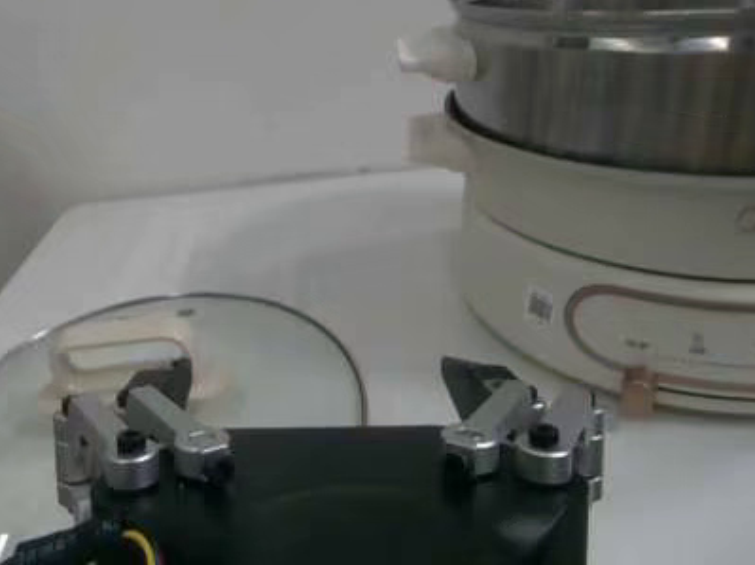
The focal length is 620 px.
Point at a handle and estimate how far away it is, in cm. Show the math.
Position in the image: (438, 53)
Opposite edges: (398, 54), (477, 54)
Size in the image = 477 − 398 = 79 px
Actual size ≈ 4.8 cm
Depth = focal length × actual size / size in the image = 620 × 4.8 / 79 = 37.7 cm
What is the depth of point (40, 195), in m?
0.760
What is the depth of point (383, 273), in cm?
53.0
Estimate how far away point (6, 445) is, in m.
0.383
